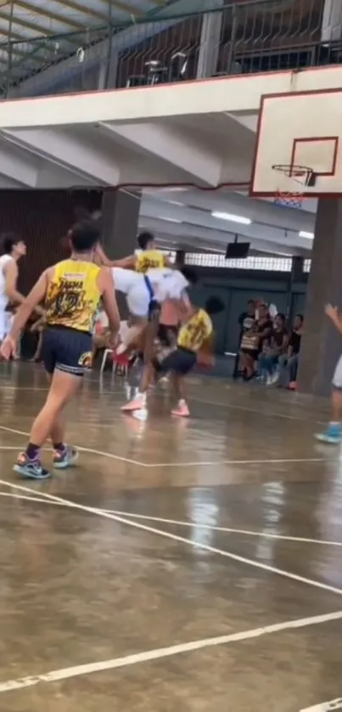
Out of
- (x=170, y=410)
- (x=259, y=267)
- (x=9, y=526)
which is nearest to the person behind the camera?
(x=9, y=526)

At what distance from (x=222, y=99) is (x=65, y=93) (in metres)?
3.31

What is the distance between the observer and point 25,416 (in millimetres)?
9000

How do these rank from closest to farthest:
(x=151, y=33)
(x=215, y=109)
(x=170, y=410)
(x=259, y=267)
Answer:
(x=170, y=410) < (x=215, y=109) < (x=151, y=33) < (x=259, y=267)

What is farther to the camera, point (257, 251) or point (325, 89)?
point (257, 251)

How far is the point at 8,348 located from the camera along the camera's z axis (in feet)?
20.0

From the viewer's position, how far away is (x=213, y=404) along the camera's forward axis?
12734 millimetres

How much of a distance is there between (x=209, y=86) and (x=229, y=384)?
6.15 meters

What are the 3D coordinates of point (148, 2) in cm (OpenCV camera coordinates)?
(-44, -705, 1889)

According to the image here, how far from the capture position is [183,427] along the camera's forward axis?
31.4ft

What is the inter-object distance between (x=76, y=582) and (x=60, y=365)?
2.31 meters

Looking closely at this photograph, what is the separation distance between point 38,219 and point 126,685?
59.7ft

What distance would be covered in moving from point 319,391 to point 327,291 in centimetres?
175

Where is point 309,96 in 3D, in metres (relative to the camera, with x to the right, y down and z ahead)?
(1.75, -3.28, 11.99)

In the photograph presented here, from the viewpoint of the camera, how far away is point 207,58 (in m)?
18.5

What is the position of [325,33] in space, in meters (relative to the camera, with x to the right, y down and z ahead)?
(2.74, -5.72, 16.83)

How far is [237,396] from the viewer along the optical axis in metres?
14.6

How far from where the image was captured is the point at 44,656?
304cm

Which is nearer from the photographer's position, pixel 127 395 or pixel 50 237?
pixel 127 395

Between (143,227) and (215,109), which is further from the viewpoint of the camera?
(143,227)

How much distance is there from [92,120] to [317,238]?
458 cm

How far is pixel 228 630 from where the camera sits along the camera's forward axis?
348 cm

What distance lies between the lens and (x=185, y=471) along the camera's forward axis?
22.7 ft
